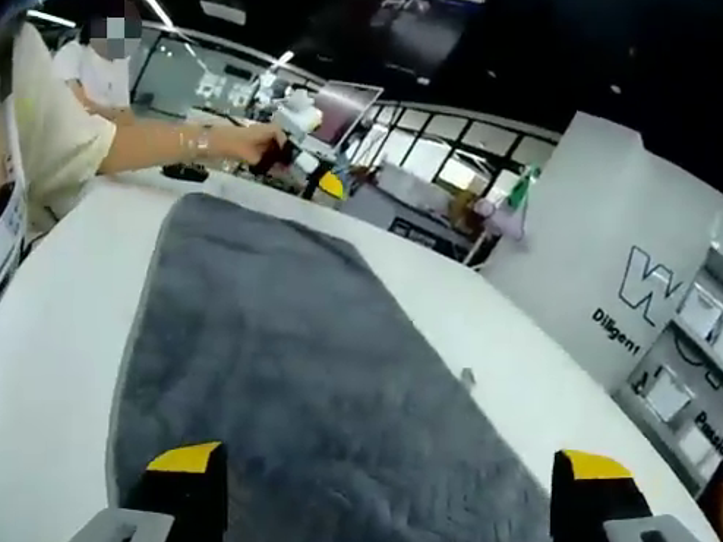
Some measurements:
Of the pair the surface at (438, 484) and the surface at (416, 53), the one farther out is the surface at (416, 53).
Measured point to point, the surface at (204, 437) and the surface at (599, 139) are 325 cm apart.
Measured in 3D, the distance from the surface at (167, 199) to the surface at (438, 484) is 48 cm.
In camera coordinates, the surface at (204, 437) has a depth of 13 cm.
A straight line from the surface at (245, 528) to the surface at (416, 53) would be 95 cm long.
